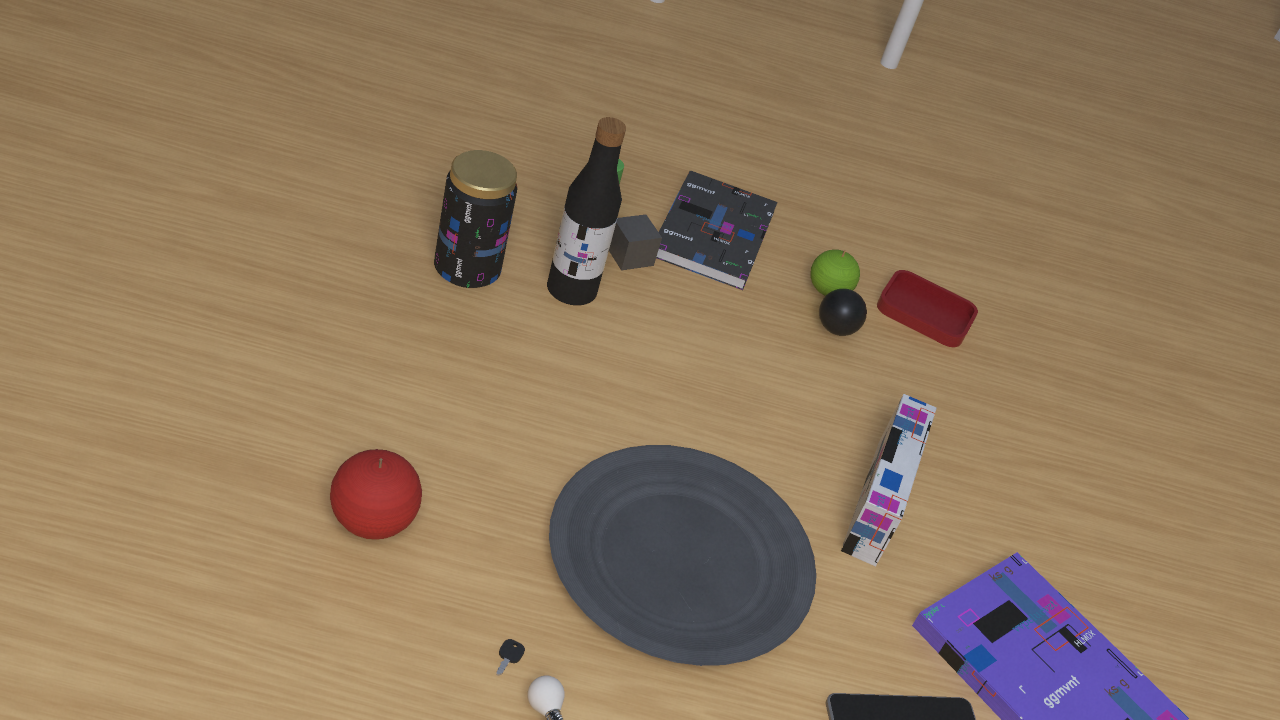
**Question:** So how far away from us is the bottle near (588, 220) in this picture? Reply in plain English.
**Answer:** The bottle near (588, 220) sits 1.48 m from the camera.

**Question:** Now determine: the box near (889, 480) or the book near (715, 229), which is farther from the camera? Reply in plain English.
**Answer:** In this photo, of the box near (889, 480) and the book near (715, 229), the more distant one is the book.

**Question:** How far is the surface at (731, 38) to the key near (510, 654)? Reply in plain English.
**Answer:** From the surface at (731, 38) to the key near (510, 654) it is 1.19 m.

